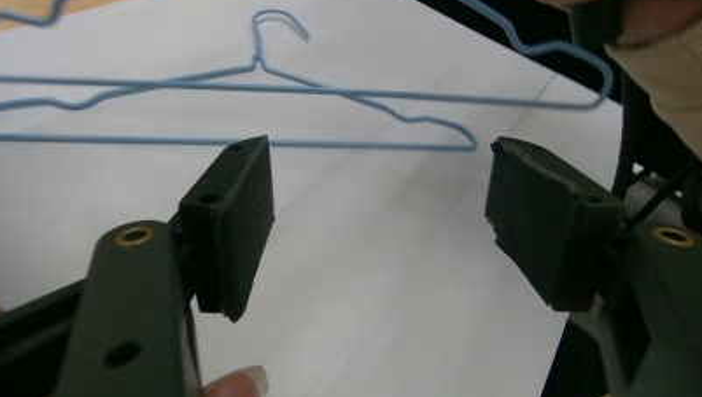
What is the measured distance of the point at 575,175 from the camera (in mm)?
86

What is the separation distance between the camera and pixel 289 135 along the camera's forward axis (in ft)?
1.046

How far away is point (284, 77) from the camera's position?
364mm

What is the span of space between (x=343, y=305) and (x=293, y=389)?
5.6cm

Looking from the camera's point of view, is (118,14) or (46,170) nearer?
(46,170)

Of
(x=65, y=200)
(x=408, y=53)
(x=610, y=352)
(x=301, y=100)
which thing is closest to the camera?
(x=610, y=352)

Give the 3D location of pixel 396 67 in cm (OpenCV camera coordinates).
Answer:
(4.9, -14.2, 41.0)

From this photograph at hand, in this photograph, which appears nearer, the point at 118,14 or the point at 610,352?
the point at 610,352

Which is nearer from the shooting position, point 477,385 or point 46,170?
point 477,385

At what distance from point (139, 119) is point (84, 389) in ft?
0.974

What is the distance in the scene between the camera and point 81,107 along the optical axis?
0.293 metres

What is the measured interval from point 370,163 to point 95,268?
0.260m

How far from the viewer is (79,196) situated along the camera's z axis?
0.249m

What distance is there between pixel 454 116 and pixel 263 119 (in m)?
0.186

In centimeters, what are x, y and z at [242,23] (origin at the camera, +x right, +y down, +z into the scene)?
(-11.6, -18.8, 40.7)

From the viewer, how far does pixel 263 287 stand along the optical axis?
0.771ft

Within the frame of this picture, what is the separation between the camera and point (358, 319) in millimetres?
234

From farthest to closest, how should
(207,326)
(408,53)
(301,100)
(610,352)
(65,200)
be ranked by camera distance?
(408,53) → (301,100) → (65,200) → (207,326) → (610,352)

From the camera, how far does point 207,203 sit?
0.252ft

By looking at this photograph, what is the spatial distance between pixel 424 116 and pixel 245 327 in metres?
0.248

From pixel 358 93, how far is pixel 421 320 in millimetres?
225

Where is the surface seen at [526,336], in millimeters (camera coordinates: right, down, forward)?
(115, 91, 248)

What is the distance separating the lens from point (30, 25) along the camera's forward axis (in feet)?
1.118
